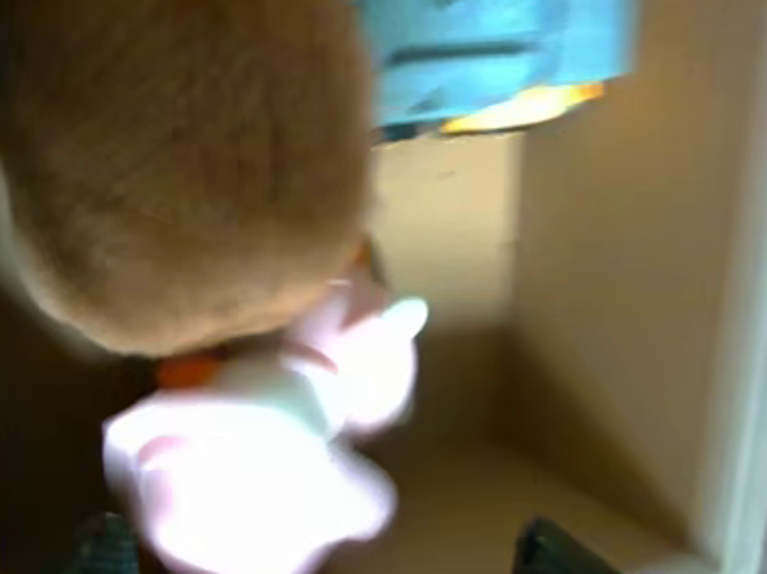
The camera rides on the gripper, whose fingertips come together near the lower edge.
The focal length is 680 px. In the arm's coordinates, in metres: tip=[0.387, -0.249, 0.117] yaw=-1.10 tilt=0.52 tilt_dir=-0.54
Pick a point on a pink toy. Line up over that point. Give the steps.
Pink toy: pixel (262, 456)
Spot straight below the gripper: (188, 422)
Gap right in the picture ~ 0.016 m
Gap up in the picture ~ -0.009 m
Picture right, in the arm's axes = (cos(yaw), sin(yaw)) = (cos(-1.10), sin(-1.10)) = (0.454, -0.891)
Picture up, in the arm's axes = (-sin(yaw), cos(yaw)) = (0.891, 0.454)
Move = gap right * picture right + gap up * picture up = 0.016 * (0.454, -0.891) + (-0.009) * (0.891, 0.454) = (-0.001, -0.018) m
Target = tip + move = (0.387, -0.249) + (-0.001, -0.018) = (0.386, -0.267) m
Distance to move = sqrt((-0.001)**2 + (-0.018)**2) = 0.018 m
Lined up already (within 0.02 m)? 0.018 < 0.02, so yes
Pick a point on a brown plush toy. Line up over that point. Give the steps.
Brown plush toy: pixel (183, 148)
Spot straight below the gripper: (188, 422)
Gap right in the picture ~ -0.005 m
Gap up in the picture ~ 0.057 m
Picture right, in the arm's axes = (cos(yaw), sin(yaw)) = (cos(-1.10), sin(-1.10)) = (0.454, -0.891)
Picture up, in the arm's axes = (-sin(yaw), cos(yaw)) = (0.891, 0.454)
Move = gap right * picture right + gap up * picture up = -0.005 * (0.454, -0.891) + 0.057 * (0.891, 0.454) = (0.049, 0.030) m
Target = tip + move = (0.387, -0.249) + (0.049, 0.030) = (0.436, -0.219) m
Distance to move = sqrt(0.049**2 + 0.030**2) = 0.057 m
Lined up already (within 0.02 m)? 0.057 >= 0.02, so no
